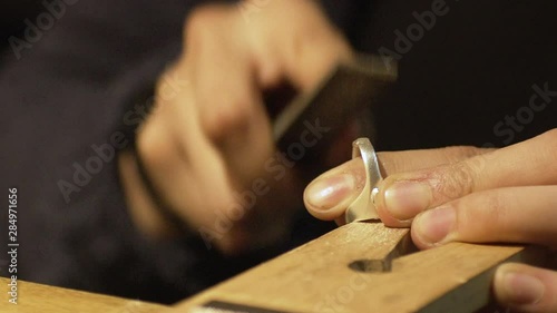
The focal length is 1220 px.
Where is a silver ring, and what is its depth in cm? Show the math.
Position in the image: (371, 183)
Edges: (362, 219), (368, 139)
Apparent span = √((368 − 362)² + (219 − 139)²) = 80 px
True span ≈ 2.2 cm
Distance = focal length × true span / apparent span = 1220 × 2.2 / 80 = 33.5 cm
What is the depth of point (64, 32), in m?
0.486
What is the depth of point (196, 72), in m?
0.432
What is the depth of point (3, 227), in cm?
49.3
